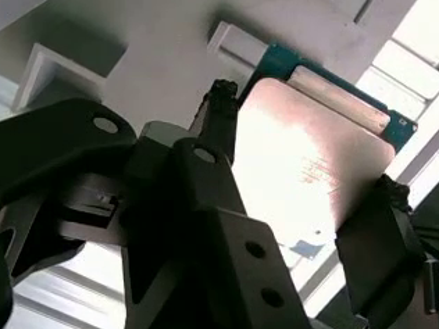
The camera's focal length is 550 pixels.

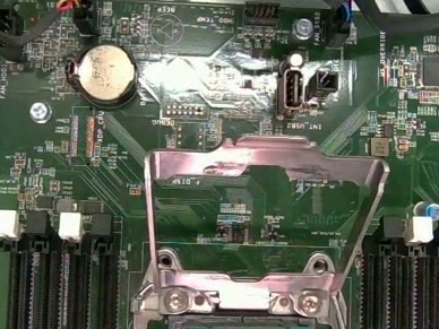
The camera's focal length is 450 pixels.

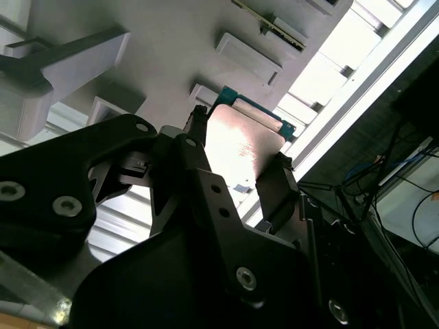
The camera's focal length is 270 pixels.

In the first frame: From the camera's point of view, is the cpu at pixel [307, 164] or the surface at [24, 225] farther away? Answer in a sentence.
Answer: Between the surface at [24, 225] and the cpu at pixel [307, 164], the object deeper in the scene is the cpu at pixel [307, 164].
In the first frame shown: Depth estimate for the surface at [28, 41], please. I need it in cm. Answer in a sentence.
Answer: Looking through the camera, the surface at [28, 41] is about 28.6 cm away.
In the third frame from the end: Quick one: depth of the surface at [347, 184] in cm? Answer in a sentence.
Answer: The distance from the camera to the surface at [347, 184] is 15.3 cm.
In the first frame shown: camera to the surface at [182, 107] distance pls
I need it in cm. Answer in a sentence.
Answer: Looking through the camera, the surface at [182, 107] is about 29.5 cm away.
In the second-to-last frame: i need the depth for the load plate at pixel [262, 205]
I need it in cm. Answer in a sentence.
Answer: Along the camera's viewing axis, the load plate at pixel [262, 205] is 16.2 cm out.
